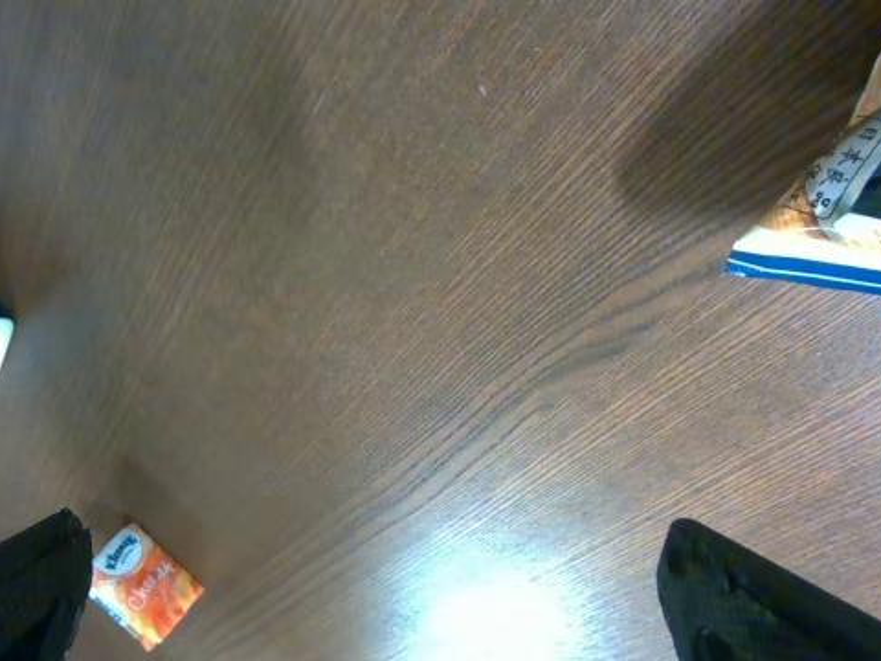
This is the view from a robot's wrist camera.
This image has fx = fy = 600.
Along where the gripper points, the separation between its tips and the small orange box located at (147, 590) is 24.0 centimetres.
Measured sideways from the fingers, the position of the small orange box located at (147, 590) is 16.5 centimetres to the left.
